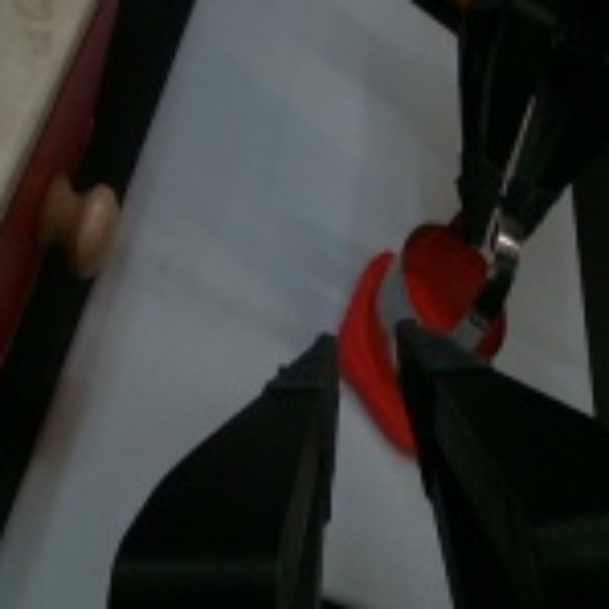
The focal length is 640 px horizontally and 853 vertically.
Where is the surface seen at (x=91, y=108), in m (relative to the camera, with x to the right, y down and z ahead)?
(-0.082, -0.057, 0.251)

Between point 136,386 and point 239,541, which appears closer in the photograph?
point 239,541

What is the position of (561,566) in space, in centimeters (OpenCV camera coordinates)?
(2.9, 2.2, 7.1)

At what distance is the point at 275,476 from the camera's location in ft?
0.288

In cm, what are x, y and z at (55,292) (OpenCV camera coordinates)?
(-9.5, -0.4, 25.2)

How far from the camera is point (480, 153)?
0.823 ft

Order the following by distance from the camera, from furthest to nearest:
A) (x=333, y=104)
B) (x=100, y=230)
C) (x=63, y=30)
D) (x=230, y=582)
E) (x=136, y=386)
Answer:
(x=333, y=104)
(x=136, y=386)
(x=100, y=230)
(x=63, y=30)
(x=230, y=582)

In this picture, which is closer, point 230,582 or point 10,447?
point 230,582

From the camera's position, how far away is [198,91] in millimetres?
320

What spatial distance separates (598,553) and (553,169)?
0.196 meters

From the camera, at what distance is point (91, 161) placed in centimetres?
28.1

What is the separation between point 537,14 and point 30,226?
18.1 centimetres

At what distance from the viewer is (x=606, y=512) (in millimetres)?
72

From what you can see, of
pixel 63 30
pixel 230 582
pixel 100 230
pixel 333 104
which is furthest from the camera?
pixel 333 104

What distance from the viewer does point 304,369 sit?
12.3cm

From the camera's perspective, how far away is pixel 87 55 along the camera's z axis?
0.197 meters

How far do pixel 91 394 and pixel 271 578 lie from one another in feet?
0.611

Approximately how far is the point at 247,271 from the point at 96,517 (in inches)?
4.03

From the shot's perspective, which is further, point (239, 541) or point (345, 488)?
point (345, 488)

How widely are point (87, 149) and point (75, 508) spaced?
11.8cm

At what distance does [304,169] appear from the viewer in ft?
1.087

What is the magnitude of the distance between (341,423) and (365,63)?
18.3cm

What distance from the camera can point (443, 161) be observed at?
1.260 feet
